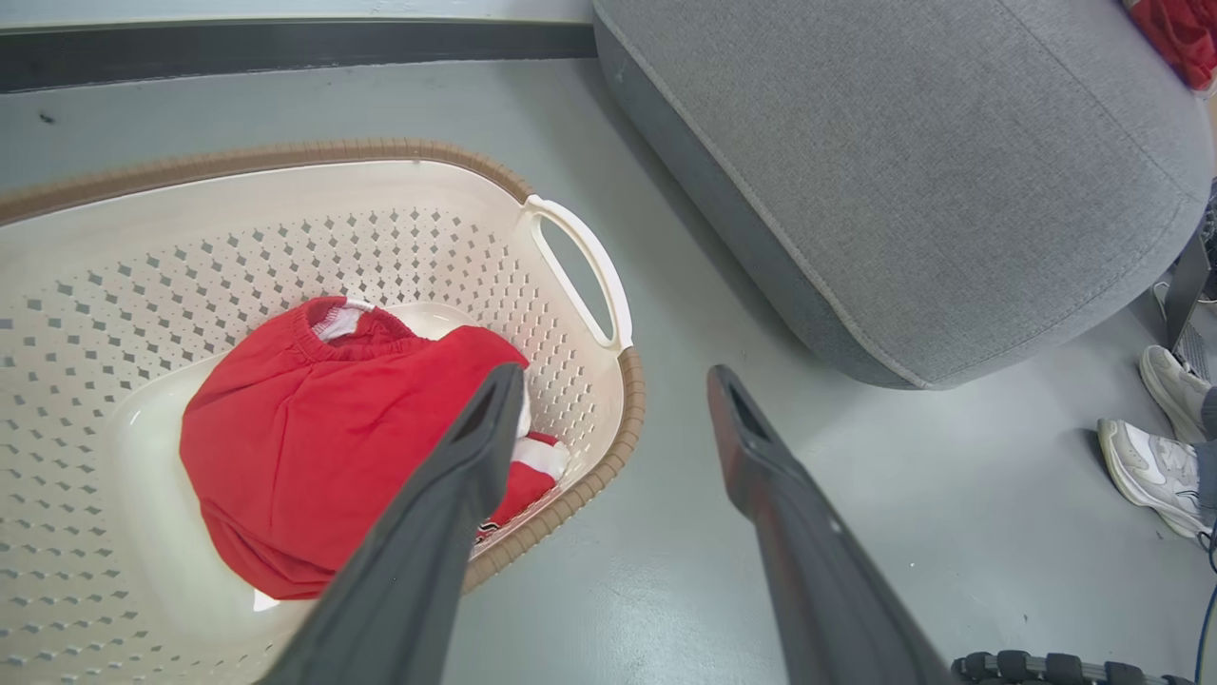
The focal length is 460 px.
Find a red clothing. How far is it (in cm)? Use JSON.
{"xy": [318, 417], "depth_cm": 27.5}
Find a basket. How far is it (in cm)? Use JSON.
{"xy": [163, 253], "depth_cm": 22.3}
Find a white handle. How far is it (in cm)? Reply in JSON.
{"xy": [538, 207], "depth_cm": 27.5}
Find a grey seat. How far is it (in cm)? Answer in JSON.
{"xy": [936, 155], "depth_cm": 30.6}
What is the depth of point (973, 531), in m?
0.51
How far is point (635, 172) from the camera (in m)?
0.55
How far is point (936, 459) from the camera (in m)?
0.54
